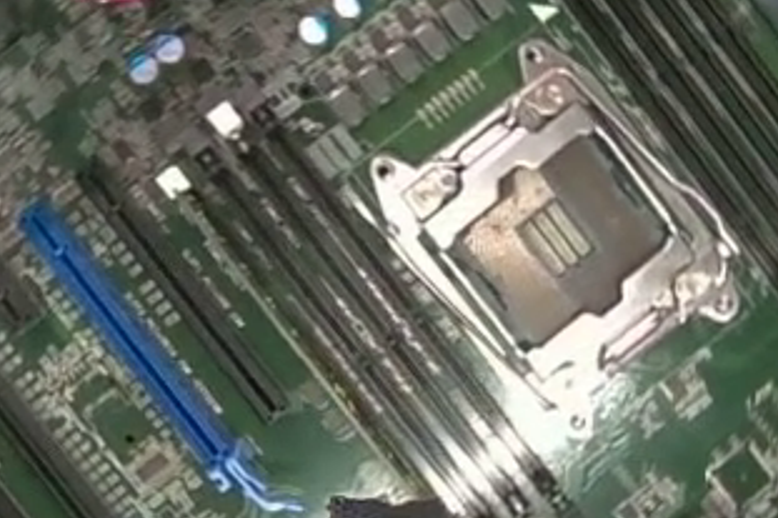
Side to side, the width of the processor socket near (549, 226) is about 7.7 centimeters.
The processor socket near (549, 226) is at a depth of 29.3 centimeters.
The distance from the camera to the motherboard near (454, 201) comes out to 28.6 centimeters.
